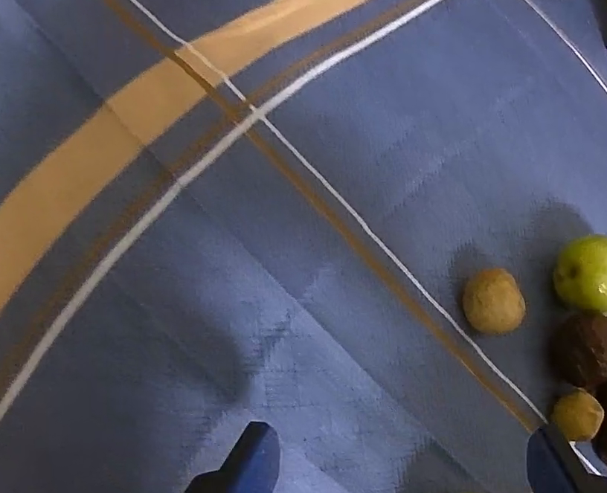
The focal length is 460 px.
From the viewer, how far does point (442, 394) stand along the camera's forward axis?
160mm

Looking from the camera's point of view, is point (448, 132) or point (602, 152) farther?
point (602, 152)

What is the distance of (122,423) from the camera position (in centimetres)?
12.7

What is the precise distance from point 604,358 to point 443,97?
0.142 m

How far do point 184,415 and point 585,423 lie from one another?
161mm

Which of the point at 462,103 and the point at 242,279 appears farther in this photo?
the point at 462,103

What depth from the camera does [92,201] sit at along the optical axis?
0.472 ft

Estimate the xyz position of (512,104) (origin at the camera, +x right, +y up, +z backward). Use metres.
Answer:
(0.107, 0.079, -0.218)

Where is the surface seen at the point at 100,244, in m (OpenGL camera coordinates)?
(-0.067, 0.003, -0.141)

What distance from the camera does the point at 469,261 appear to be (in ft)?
0.591

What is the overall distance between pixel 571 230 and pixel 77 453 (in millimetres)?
237

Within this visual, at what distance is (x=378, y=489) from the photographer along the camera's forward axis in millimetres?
142

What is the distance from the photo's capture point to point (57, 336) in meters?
0.129

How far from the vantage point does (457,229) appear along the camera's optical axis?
183 millimetres

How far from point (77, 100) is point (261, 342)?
0.113 m

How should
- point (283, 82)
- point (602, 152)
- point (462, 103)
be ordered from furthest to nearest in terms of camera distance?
point (602, 152) → point (462, 103) → point (283, 82)

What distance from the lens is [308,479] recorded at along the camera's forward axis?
5.40 inches

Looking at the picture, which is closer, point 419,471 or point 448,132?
point 419,471

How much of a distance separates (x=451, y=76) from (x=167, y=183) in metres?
0.145

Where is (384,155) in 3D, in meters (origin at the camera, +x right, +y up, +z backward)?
(0.032, 0.038, -0.183)

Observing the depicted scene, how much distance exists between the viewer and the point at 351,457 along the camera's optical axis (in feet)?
0.471

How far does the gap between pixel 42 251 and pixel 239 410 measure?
84mm

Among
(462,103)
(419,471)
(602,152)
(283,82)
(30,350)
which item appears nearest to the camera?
(30,350)
